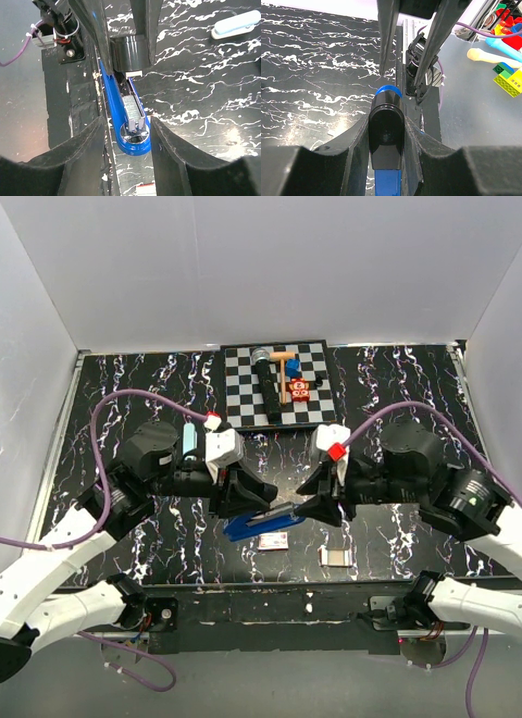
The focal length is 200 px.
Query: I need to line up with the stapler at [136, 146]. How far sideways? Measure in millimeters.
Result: 9 mm to the right
